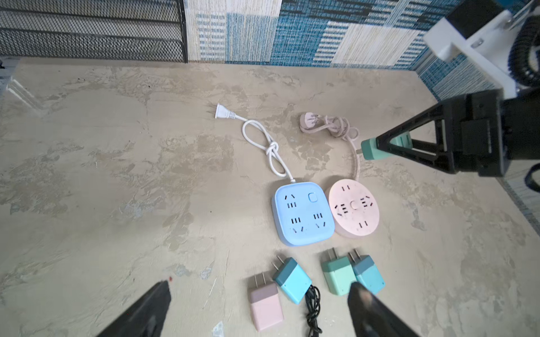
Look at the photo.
- hand lateral shift for the green plug at [368, 150]: Right by 149 millimeters
- TCP approach distance the green plug at [368, 150]: 170 millimeters
